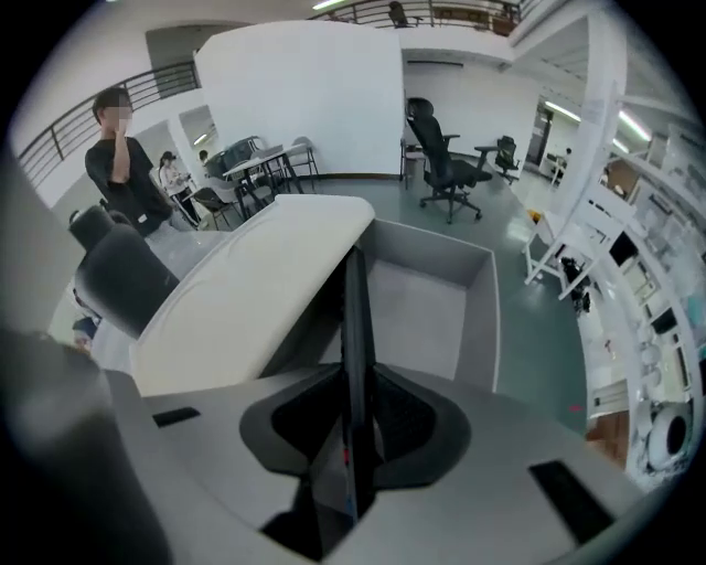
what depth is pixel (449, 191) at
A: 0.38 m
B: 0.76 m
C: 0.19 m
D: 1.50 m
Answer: D: 1.50 m
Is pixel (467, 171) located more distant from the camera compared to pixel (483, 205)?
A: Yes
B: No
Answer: B: No
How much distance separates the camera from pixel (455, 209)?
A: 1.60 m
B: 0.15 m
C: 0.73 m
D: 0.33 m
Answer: A: 1.60 m
